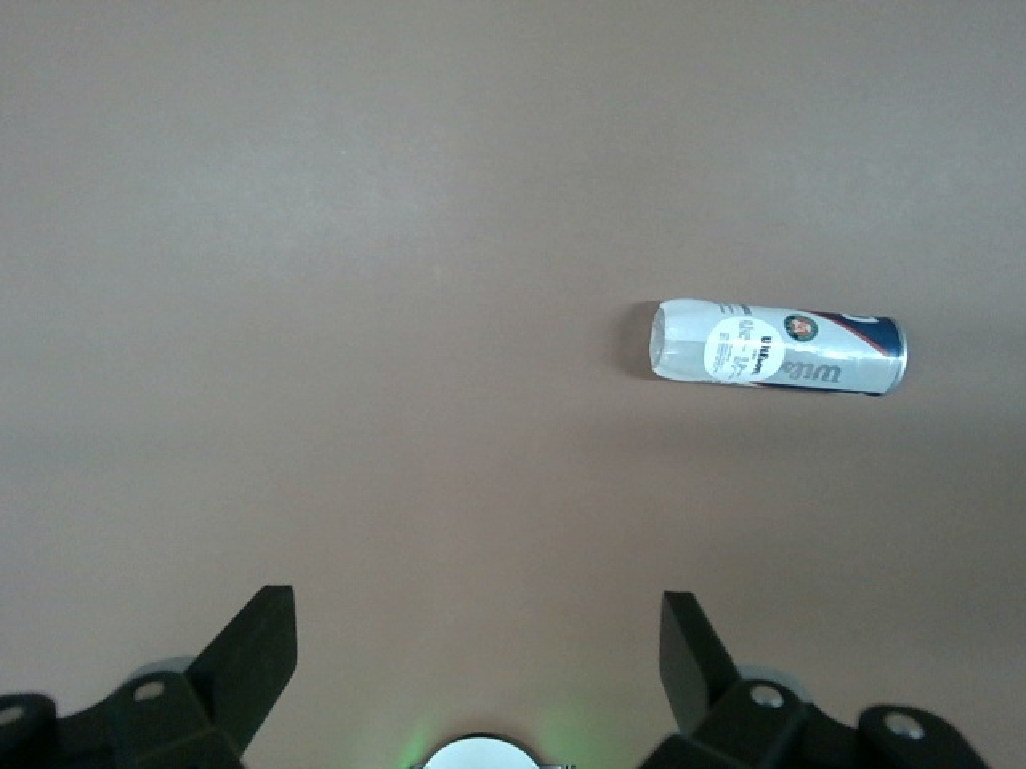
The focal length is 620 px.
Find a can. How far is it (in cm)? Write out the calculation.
Pixel: (714, 343)
Opposite edges: (775, 386), (782, 308)
Size in pixels = sqrt((782 - 775)^2 + (386 - 308)^2) = 78 px
Physical size: about 7.0 cm
Depth = focal length * physical size / size in pixels = 620 * 7.0 / 78 = 55.6 cm
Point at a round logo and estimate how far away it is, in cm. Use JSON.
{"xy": [799, 327], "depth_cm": 54.0}
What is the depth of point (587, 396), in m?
0.624
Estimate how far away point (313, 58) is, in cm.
56.2
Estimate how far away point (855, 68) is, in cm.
55.5
